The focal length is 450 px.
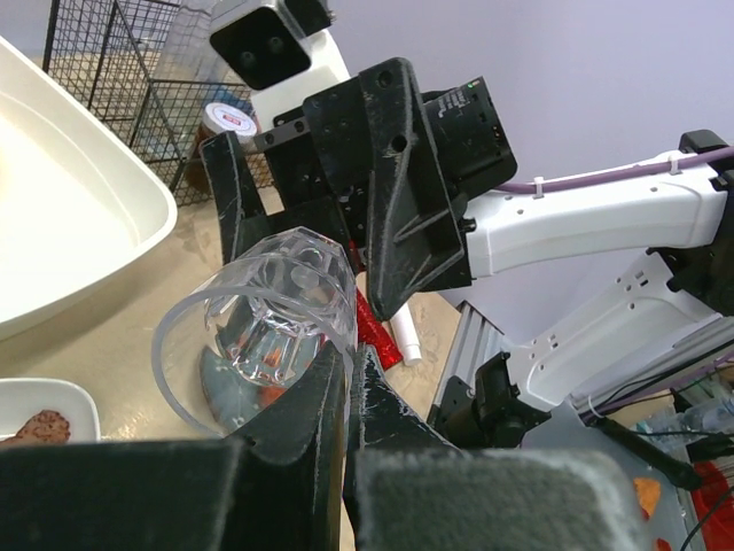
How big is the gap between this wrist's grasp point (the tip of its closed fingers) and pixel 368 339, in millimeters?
440

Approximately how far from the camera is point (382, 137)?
19.8 cm

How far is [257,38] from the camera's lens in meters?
0.221

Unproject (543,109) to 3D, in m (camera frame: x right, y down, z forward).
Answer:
(0.238, -0.239, 0.626)

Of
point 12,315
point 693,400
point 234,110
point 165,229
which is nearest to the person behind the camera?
point 12,315

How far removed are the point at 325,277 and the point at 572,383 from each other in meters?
0.391

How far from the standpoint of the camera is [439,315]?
0.765 metres

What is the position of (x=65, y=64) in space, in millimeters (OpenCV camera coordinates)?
(-399, -277, 572)

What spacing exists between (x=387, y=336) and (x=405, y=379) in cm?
7.3

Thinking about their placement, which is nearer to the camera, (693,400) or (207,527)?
(207,527)

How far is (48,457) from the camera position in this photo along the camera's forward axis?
1.28 inches

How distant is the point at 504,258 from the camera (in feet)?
1.132

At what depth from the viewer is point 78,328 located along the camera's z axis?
15.84 inches

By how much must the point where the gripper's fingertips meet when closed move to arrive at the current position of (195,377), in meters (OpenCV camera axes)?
(-0.053, 0.009, 0.004)

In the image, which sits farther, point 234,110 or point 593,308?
point 234,110

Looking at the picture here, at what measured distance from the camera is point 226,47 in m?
0.225

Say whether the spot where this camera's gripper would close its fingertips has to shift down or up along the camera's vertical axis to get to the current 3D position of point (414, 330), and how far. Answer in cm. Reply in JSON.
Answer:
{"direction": "down", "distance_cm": 4.8}

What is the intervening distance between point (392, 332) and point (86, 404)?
404mm

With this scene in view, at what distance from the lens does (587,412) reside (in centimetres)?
79.7

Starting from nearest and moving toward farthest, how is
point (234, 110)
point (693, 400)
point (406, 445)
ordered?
1. point (406, 445)
2. point (234, 110)
3. point (693, 400)

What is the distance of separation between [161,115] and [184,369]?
1.234ft

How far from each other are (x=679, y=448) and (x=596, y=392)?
0.695ft

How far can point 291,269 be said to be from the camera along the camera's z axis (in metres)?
0.150

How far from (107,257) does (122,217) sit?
0.053 meters

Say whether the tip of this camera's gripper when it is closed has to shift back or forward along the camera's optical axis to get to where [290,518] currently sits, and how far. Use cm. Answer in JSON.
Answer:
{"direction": "back", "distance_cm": 9.8}

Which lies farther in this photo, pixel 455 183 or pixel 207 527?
pixel 455 183

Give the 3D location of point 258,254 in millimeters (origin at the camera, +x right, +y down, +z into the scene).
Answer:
(-41, -9, 159)
